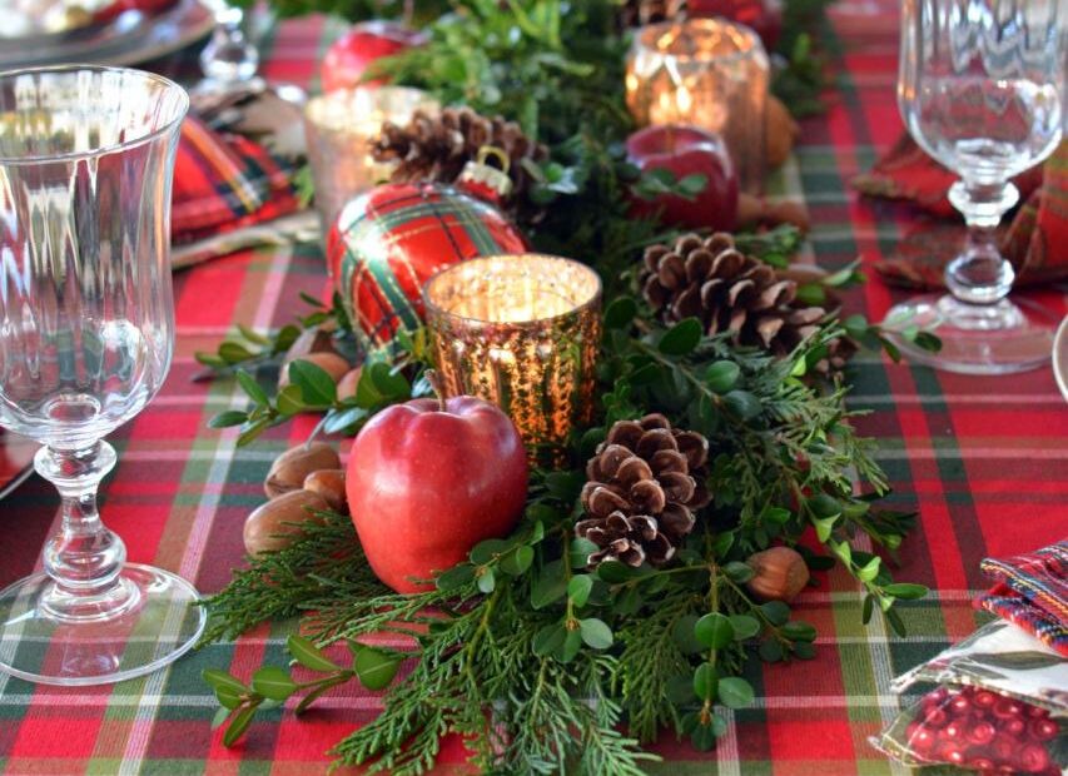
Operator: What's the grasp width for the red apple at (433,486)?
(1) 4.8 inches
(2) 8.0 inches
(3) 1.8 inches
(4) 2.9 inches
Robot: 4
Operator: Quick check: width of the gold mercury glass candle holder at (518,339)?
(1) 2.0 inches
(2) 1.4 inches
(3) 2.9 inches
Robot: 3
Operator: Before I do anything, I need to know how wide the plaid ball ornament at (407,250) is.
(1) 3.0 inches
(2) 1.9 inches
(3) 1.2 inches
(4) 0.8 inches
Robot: 1
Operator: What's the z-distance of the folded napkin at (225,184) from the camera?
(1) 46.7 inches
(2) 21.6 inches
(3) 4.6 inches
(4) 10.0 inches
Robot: 1
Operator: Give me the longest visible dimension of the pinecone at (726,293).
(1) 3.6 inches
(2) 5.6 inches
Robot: 1
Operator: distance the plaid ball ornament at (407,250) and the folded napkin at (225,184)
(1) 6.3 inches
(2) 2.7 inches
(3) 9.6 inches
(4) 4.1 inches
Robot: 3
